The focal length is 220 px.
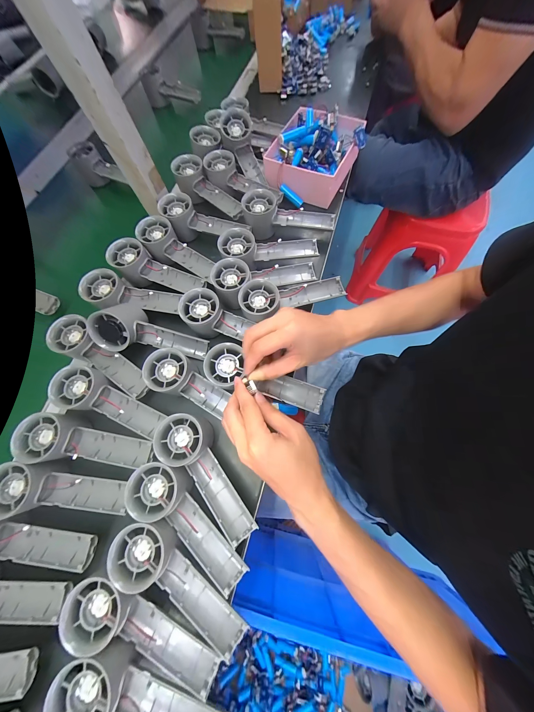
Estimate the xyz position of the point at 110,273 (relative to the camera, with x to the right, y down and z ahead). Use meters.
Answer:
(-0.239, -0.126, 0.344)

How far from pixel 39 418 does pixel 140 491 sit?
0.524 feet

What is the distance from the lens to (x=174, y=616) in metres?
0.236

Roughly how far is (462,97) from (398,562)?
0.842 meters

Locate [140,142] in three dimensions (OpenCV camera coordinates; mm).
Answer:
(-187, -316, 332)

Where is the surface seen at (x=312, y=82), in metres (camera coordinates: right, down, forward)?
(0.110, -0.657, 0.540)

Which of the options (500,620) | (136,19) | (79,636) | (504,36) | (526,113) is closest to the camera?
(500,620)

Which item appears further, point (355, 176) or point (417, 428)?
point (355, 176)

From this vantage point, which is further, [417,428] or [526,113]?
[526,113]

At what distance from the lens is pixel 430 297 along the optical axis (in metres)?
0.317

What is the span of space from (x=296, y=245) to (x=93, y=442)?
1.354 ft

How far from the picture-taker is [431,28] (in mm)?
579

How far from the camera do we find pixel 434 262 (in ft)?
3.727

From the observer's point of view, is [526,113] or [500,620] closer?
[500,620]

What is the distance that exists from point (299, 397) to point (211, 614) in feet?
0.813

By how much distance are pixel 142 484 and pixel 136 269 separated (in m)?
0.309

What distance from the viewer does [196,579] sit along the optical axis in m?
0.246

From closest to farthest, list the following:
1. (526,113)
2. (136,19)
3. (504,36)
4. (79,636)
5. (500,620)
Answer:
(500,620) → (79,636) → (504,36) → (526,113) → (136,19)

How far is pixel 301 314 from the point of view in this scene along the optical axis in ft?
0.814

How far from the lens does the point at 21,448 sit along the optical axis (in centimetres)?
26.4

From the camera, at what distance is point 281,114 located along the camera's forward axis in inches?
22.64

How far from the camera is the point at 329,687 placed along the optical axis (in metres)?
0.513

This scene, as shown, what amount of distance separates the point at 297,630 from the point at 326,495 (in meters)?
0.274
